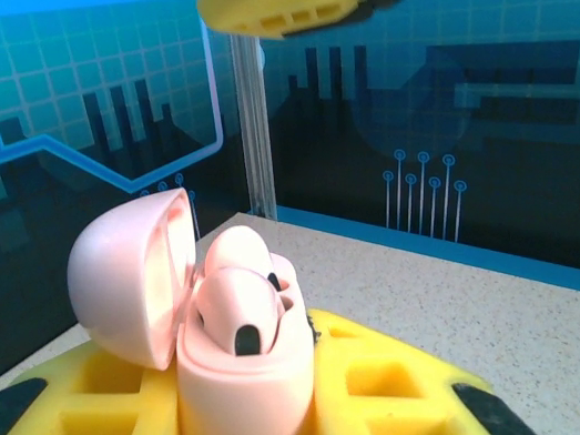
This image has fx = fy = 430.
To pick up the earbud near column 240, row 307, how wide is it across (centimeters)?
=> 1.2 centimeters
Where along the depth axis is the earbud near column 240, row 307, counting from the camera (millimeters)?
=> 58 millimeters
